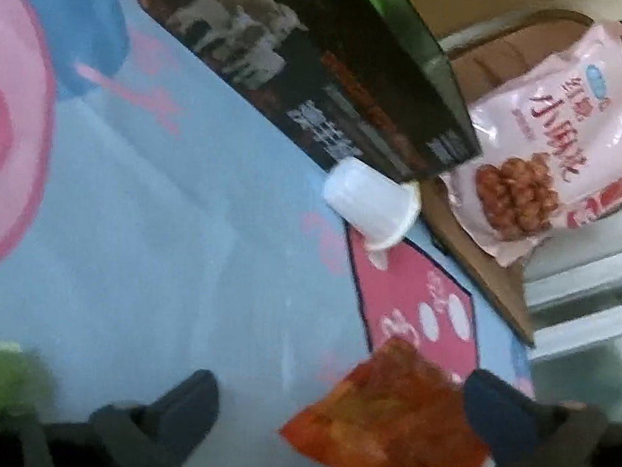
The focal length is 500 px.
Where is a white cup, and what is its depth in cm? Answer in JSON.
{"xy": [373, 202], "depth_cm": 27.3}
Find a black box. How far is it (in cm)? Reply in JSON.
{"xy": [322, 60], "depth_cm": 22.8}
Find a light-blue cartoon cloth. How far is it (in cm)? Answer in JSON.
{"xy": [178, 231], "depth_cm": 17.8}
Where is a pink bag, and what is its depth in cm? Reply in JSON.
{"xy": [560, 140], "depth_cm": 41.6}
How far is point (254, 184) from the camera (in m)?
0.23
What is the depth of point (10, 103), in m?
0.13
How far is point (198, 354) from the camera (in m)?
0.17
